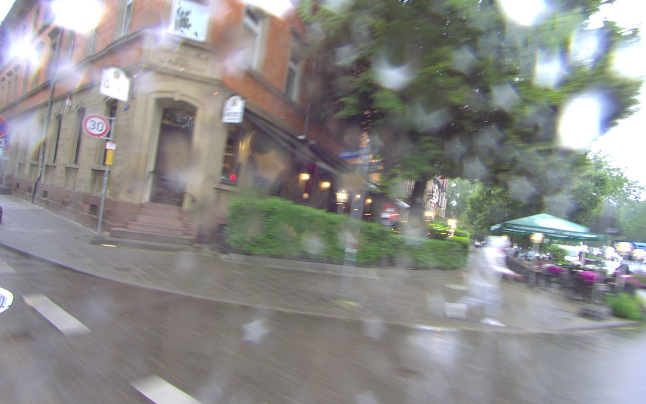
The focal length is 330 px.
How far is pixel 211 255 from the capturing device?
8603 millimetres

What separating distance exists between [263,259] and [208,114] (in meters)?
4.31

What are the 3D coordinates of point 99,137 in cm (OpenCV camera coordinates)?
(-611, -193, 902)

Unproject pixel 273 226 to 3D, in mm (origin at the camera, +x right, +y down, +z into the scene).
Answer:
(-1295, 372, 8495)

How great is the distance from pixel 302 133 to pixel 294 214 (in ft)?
21.7

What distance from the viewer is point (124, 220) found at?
9.06 metres

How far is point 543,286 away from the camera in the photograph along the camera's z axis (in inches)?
586

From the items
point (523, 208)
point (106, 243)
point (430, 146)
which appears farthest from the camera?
point (523, 208)

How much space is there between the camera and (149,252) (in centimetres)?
830

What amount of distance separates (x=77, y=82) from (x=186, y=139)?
9.47 ft

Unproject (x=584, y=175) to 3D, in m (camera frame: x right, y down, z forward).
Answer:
(8.34, -1.10, 10.64)

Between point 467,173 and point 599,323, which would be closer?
point 599,323

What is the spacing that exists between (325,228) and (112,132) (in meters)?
6.49

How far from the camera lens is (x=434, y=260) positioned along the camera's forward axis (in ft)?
36.2

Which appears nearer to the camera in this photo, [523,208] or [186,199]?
[186,199]

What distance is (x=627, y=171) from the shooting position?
58.1 metres

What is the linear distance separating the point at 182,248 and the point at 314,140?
8.68 metres

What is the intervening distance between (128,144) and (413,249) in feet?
28.6

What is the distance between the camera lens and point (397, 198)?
991 centimetres

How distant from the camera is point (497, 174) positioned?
10.9m

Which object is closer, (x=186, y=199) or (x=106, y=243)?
(x=106, y=243)

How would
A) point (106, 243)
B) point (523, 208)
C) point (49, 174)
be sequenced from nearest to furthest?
point (106, 243) → point (49, 174) → point (523, 208)

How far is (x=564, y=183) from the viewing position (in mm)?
10787
